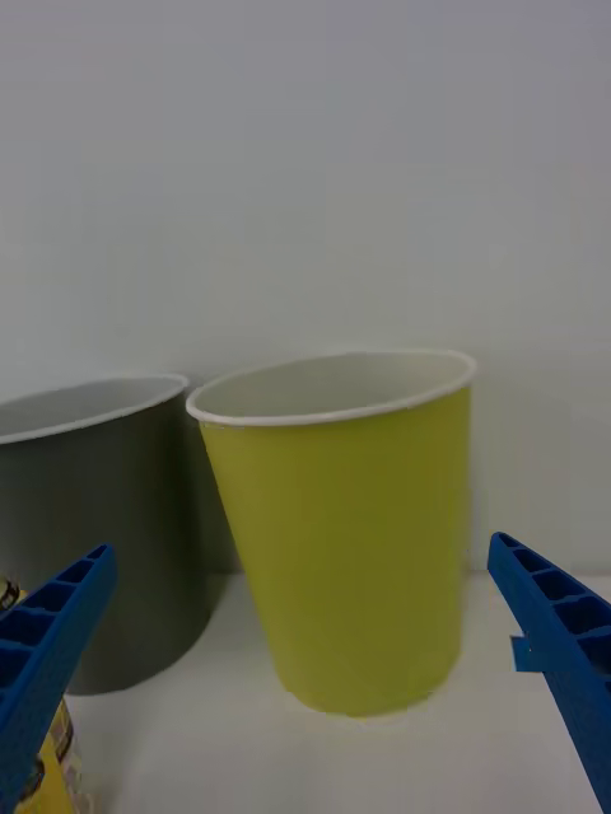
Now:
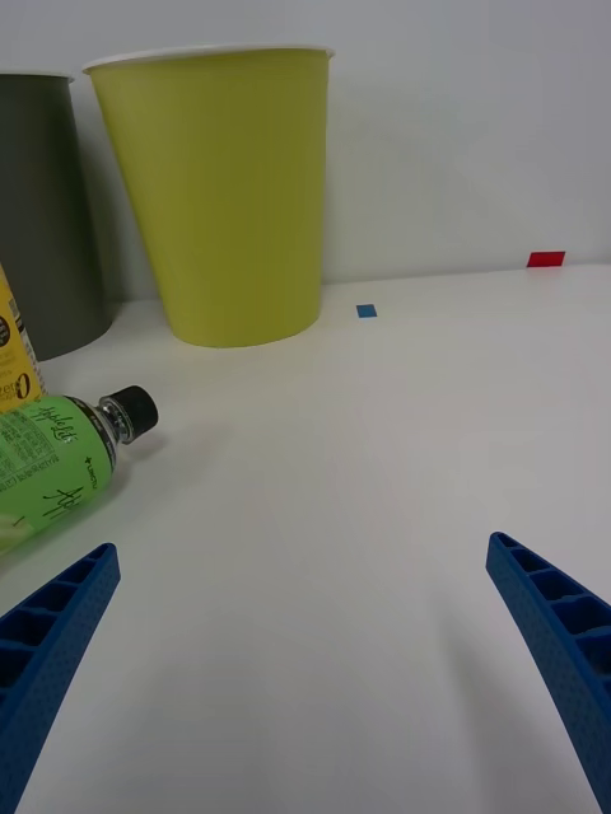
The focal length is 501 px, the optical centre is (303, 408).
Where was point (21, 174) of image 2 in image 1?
[115, 509]
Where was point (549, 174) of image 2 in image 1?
out of view
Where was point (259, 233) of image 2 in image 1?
[375, 592]
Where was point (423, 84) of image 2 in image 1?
[589, 363]
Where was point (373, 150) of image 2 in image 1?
[526, 432]
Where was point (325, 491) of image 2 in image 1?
out of view
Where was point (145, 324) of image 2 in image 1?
[244, 630]
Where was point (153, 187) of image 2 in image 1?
[250, 534]
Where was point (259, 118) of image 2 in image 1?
[376, 478]
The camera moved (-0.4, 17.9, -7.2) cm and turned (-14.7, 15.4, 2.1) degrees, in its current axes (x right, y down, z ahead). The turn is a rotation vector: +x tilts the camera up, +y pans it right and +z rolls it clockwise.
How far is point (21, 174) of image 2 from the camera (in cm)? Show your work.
In image 1: (115, 509)
Lens distortion: small
With the camera's turn undone = (115, 509) rotated by (14.7, -15.4, -2.1) degrees = (-52, 394)
Shift in y = 394 - 174 = 220 px
Pixels from centre = 394 - 408 = -14 px
Depth = (focal length * move down - pixels from centre * move ahead) / shift = (501 * 17.9 - (-14) * (-7.2)) / 220 = (8967.9 - 100.8) / 220 = 8867.1 / 220 = 40.3 cm
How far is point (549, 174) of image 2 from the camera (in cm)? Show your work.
In image 1: out of view, so can't triangulate
Depth: about 55.9 cm
